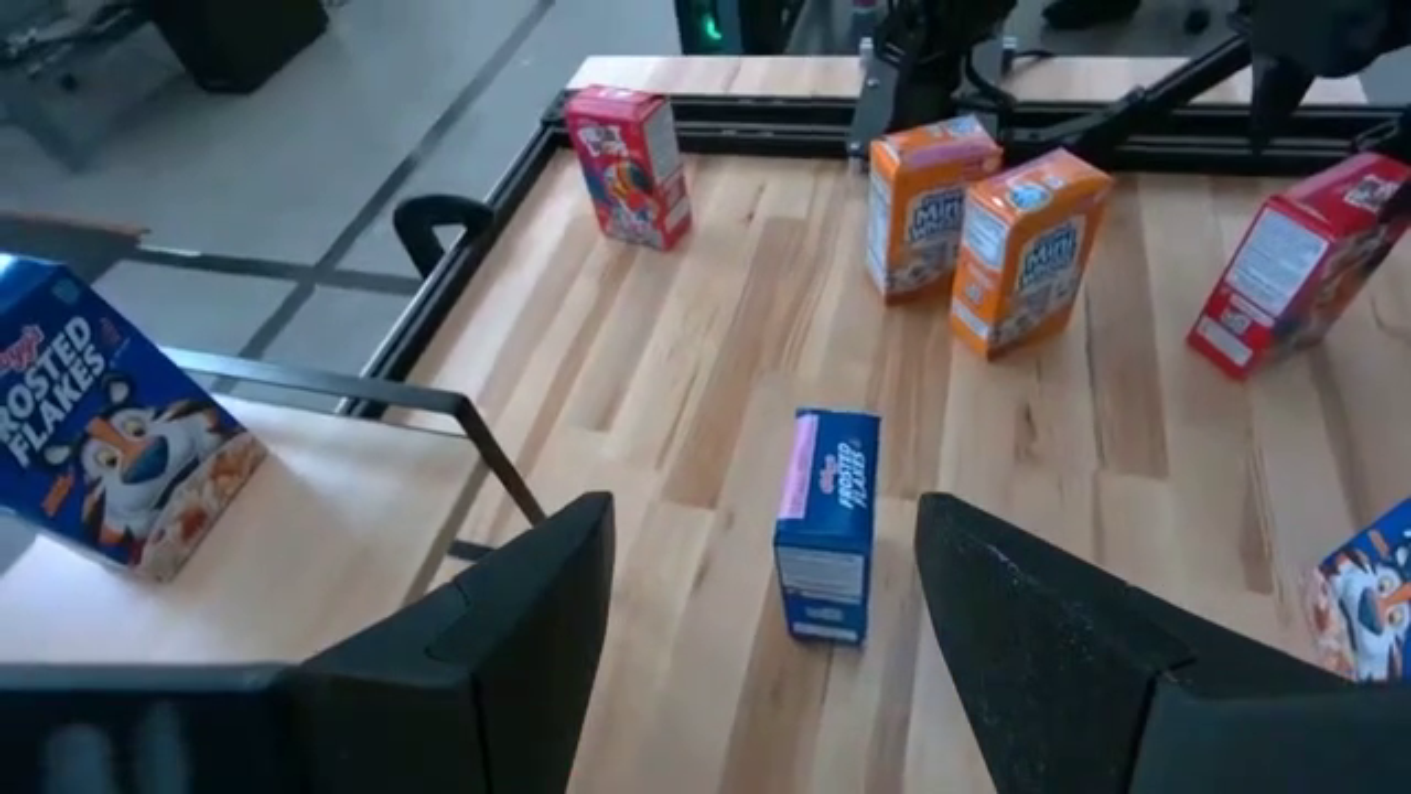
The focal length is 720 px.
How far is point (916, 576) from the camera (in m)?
0.412
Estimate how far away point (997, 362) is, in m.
0.496
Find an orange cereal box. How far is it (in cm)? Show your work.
Location: (1037, 206)
Endpoints: (985, 354), (1052, 153)
Size in pixels = √((1052 − 985)² + (354 − 153)²) = 212 px
Physical size ≈ 13.2 cm
Distance from the camera = focal length × physical size / size in pixels = 720 × 13.2 / 212 = 44.8 cm
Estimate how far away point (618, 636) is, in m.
0.415
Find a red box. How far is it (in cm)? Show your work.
Location: (620, 120)
Endpoints: (614, 89), (642, 241)
Size in pixels = √((642 − 614)² + (241 − 89)²) = 155 px
Physical size ≈ 12.4 cm
Distance from the camera = focal length × physical size / size in pixels = 720 × 12.4 / 155 = 57.6 cm
